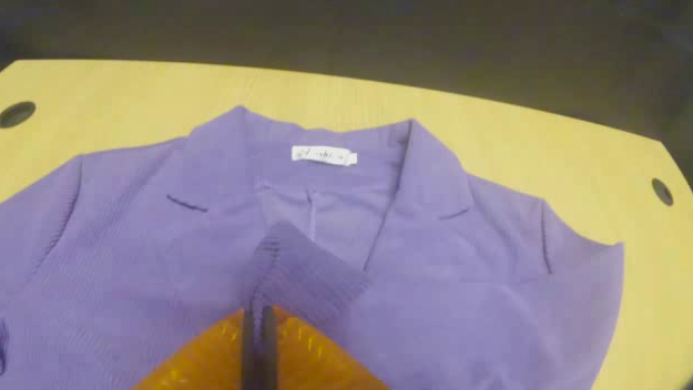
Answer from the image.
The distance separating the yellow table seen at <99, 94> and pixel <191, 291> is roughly 275 mm.
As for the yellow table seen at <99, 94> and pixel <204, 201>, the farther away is the yellow table seen at <99, 94>.
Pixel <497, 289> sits 214 mm from the camera.
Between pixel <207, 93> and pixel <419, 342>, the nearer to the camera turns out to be pixel <419, 342>.
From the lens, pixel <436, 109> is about 356 mm away.
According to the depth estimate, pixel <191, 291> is 179 mm from the camera.
